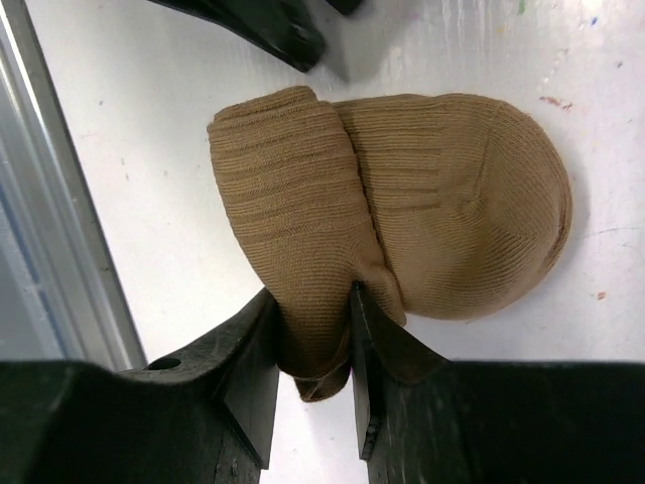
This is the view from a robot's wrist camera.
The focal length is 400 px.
whats the distance gripper tips -> the tan-brown sock located at (285, 166)
Measure in cm. Leave out the unit.
5.3

